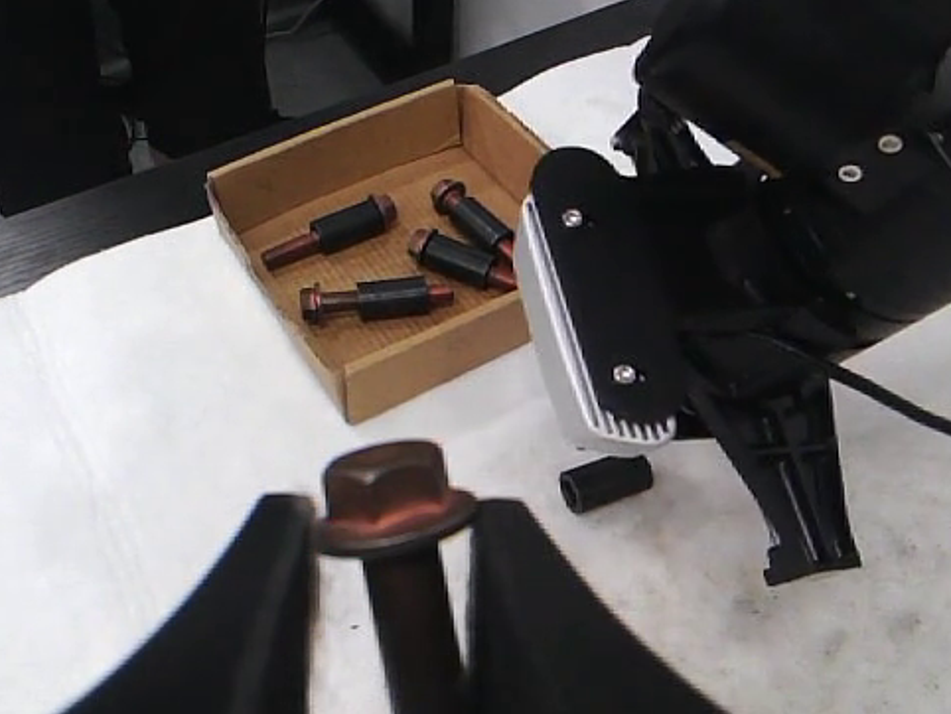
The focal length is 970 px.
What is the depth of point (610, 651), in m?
0.082
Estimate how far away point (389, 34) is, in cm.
183.7
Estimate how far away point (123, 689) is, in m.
0.075
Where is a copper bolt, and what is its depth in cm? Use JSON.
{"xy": [393, 494], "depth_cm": 11.4}
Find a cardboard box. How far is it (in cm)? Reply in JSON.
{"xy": [373, 381], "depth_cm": 41.4}
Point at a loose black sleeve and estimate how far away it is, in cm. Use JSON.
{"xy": [606, 486], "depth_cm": 38.8}
